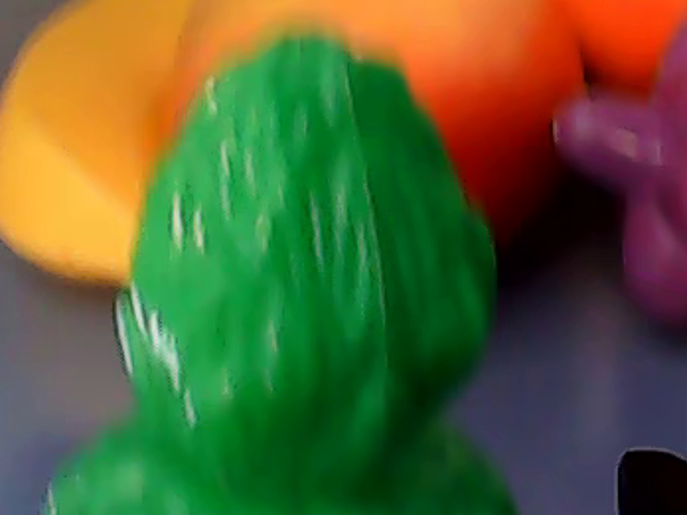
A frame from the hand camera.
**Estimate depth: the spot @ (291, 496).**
Estimated at 84 mm.

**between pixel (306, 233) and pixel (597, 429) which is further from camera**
It would be pixel (597, 429).

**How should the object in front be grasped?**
Close the gripper gently around its sides, keeping clear of the things behind it.

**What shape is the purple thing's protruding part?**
Short, rounded stub

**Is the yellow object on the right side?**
No, the yellow object is on the left side.

